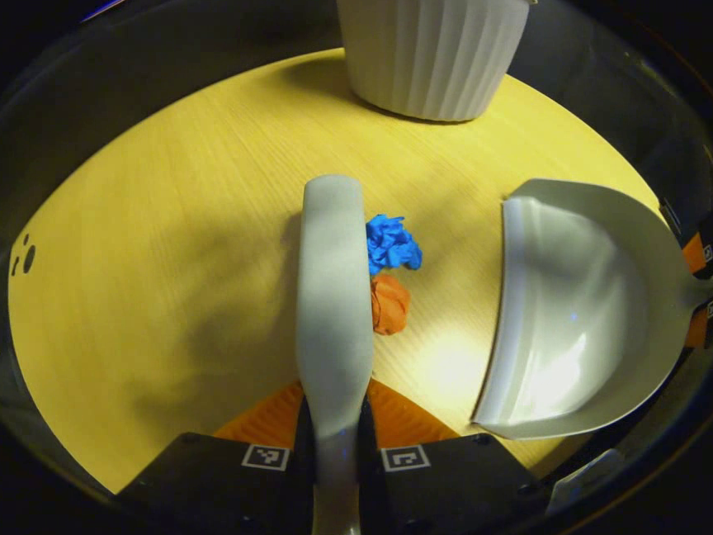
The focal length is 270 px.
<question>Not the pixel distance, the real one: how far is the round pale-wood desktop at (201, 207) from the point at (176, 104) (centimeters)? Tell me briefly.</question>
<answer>About 26.4 cm.</answer>
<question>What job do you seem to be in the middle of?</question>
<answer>I seem to be sweeping up crumpled scraps with a brush and a dustpan.</answer>
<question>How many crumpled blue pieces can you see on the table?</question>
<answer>Just one.</answer>
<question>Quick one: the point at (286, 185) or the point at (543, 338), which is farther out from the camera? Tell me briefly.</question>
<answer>The point at (286, 185) sits farther back.</answer>
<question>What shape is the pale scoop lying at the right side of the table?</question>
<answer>It is roughly a half circle, with one straight edge and a rounded back.</answer>
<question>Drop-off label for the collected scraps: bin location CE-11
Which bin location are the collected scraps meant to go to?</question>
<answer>The collected scraps should go to bin location CE-11.</answer>
